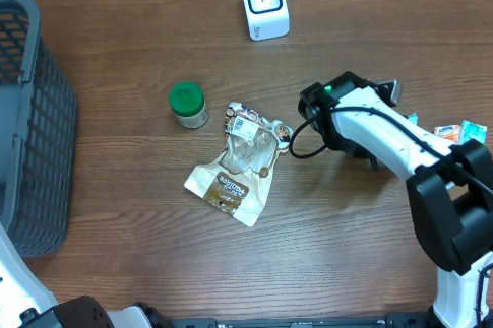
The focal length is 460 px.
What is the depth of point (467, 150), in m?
0.491
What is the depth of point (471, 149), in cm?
49.0
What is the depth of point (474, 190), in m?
0.530
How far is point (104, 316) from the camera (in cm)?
47.8
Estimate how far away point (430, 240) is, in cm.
51.3
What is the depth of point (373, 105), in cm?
60.1
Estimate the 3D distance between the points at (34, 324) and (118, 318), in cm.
23.5
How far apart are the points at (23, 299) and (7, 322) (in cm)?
2.1
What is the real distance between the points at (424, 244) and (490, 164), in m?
0.119
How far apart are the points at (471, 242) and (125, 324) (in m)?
0.441
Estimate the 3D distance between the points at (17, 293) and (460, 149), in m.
0.441
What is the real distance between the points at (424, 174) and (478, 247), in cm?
10.2
